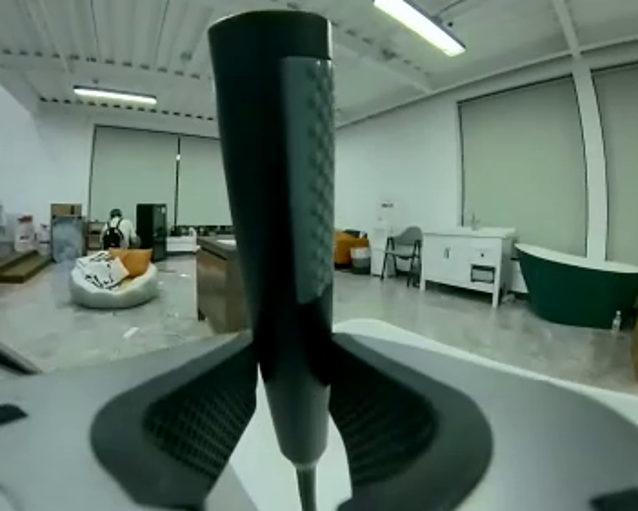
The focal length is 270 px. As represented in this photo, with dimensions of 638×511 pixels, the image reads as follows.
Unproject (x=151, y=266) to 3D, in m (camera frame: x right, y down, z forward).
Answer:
(-1.950, 0.192, 2.933)

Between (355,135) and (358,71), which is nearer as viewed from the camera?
(358,71)

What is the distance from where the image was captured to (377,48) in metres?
2.65

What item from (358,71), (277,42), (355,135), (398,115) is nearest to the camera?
(277,42)

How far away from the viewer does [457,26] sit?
2.12 m

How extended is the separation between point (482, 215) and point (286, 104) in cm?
405.6

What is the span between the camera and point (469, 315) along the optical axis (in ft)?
9.01

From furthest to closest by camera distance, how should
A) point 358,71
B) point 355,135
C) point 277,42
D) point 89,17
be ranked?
point 355,135 > point 358,71 > point 89,17 > point 277,42

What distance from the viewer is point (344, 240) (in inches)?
190.54

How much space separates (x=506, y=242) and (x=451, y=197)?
116.1 centimetres

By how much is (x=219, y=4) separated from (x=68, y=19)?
1771 mm

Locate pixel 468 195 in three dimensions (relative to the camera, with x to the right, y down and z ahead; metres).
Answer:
(2.090, -0.764, 3.563)

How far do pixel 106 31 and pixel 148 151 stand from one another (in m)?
2.90

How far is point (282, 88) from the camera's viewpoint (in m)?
0.06

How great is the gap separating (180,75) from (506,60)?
4.42 meters

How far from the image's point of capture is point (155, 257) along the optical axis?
180.29 inches

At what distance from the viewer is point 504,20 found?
1.91 meters

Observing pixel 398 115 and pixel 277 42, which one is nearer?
pixel 277 42

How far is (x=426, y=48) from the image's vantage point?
2620mm

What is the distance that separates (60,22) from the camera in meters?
1.46

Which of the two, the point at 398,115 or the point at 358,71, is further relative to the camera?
the point at 398,115

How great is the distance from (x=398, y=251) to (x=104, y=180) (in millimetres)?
5400

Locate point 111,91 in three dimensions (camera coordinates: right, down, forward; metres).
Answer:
(-2.903, -2.172, 2.754)
